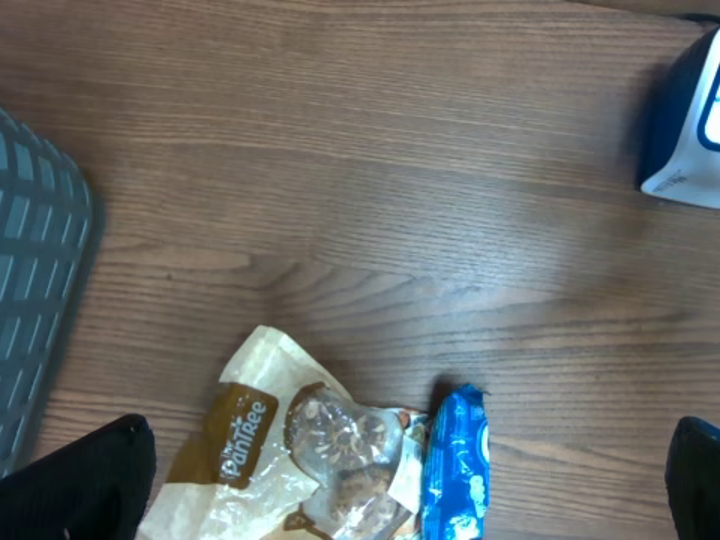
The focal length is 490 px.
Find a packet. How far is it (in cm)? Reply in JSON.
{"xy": [297, 470], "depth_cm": 34.9}
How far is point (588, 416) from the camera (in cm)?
40.0
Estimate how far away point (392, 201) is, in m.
0.402
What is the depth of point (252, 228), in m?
0.395
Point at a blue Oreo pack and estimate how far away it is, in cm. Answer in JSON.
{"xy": [456, 459], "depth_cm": 35.0}
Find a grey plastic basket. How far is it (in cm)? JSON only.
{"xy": [9, 203], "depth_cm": 26.8}
